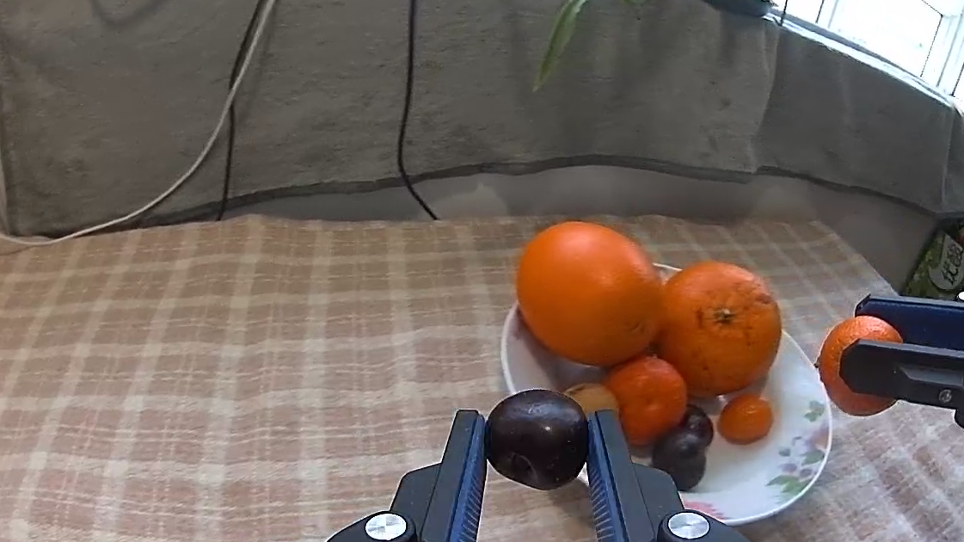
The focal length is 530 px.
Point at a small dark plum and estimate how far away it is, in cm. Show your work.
Pixel: (535, 430)
Edge pixels: (536, 389), (536, 488)
Apparent size = 488 − 389 = 99 px
Actual size ≈ 2.3 cm
Distance from the camera = focal length × actual size ÷ apparent size = 530 × 2.3 ÷ 99 = 12.3 cm
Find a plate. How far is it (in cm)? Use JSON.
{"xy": [750, 480], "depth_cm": 22.3}
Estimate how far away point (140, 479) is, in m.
0.17
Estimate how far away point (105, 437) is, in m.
0.18
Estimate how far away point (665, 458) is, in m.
0.22
